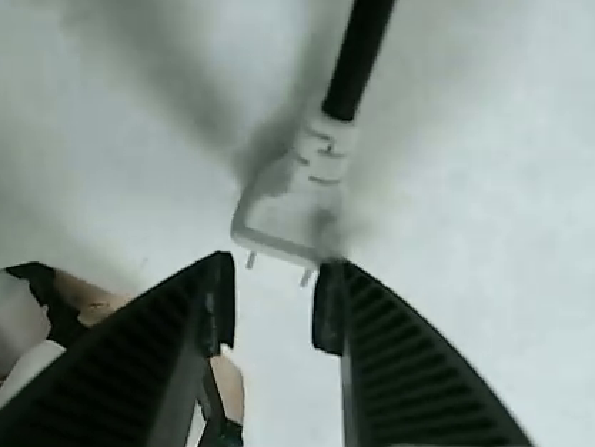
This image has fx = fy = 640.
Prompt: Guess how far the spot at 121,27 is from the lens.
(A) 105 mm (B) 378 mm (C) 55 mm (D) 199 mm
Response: (A)

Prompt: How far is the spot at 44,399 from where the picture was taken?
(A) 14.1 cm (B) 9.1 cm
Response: (B)

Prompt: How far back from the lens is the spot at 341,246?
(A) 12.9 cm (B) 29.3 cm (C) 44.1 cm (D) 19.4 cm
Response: (A)

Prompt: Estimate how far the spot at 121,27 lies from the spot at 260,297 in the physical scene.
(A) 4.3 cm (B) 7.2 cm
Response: (B)

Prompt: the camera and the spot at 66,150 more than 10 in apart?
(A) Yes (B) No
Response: (B)

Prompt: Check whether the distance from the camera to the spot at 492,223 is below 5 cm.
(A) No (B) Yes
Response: (A)

